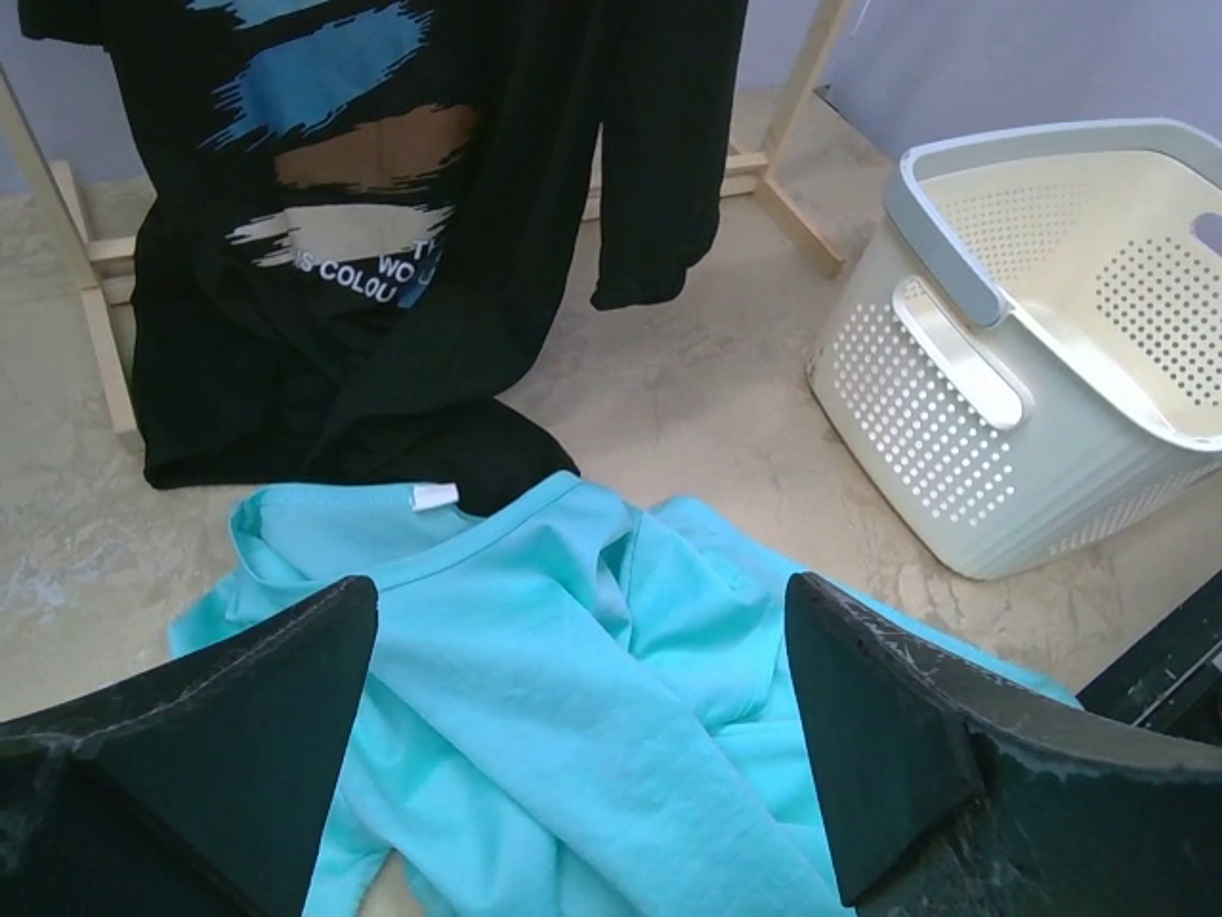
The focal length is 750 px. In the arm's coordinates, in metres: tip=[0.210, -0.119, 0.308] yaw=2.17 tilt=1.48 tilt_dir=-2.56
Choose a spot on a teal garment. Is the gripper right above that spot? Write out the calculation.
Teal garment: at (575, 746)
Going straight down, the gripper lands at: (490, 837)
Offset right in the image ≈ 0.036 m
Offset up in the image ≈ 0.038 m
Image right, in the arm's axes = (cos(yaw), sin(yaw)) = (cos(2.17), sin(2.17)) = (-0.564, 0.826)
Image up, in the arm's axes = (-sin(yaw), cos(yaw)) = (-0.826, -0.564)
Move = offset right × image right + offset up × image up = 0.036 × (-0.564, 0.826) + 0.038 × (-0.826, -0.564) = (-0.052, 0.008) m
Goal = tip + move = (0.210, -0.119) + (-0.052, 0.008) = (0.158, -0.111) m
Distance to move = √((-0.052)² + 0.008²) = 0.053 m
Lined up (within 0.02 m)? 0.053 ≥ 0.02, so no
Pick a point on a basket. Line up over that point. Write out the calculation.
Basket: at (1016, 367)
Going straight down, the gripper lands at: (490, 837)
Offset right in the image ≈ 0.267 m
Offset up in the image ≈ 0.229 m
Image right, in the arm's axes = (cos(yaw), sin(yaw)) = (cos(2.17), sin(2.17)) = (-0.564, 0.826)
Image up, in the arm's axes = (-sin(yaw), cos(yaw)) = (-0.826, -0.564)
Move = offset right × image right + offset up × image up = 0.267 × (-0.564, 0.826) + 0.229 × (-0.826, -0.564) = (-0.340, 0.091) m
Goal = tip + move = (0.210, -0.119) + (-0.340, 0.091) = (-0.130, -0.028) m
Distance to move = √((-0.340)² + 0.091²) = 0.352 m
Lined up before moving (within 0.02 m)? 0.352 ≥ 0.02, so no
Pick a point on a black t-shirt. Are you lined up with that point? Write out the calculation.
Black t-shirt: at (367, 167)
Going straight down, the gripper lands at: (490, 837)
Offset right in the image ≈ -0.116 m
Offset up in the image ≈ 0.339 m
Image right, in the arm's axes = (cos(yaw), sin(yaw)) = (cos(2.17), sin(2.17)) = (-0.564, 0.826)
Image up, in the arm's axes = (-sin(yaw), cos(yaw)) = (-0.826, -0.564)
Move = offset right × image right + offset up × image up = -0.116 × (-0.564, 0.826) + 0.339 × (-0.826, -0.564) = (-0.215, -0.287) m
Goal = tip + move = (0.210, -0.119) + (-0.215, -0.287) = (-0.005, -0.406) m
Distance to move = √((-0.215)² + (-0.287)²) = 0.359 m
Lined up (within 0.02 m)? 0.359 ≥ 0.02, so no
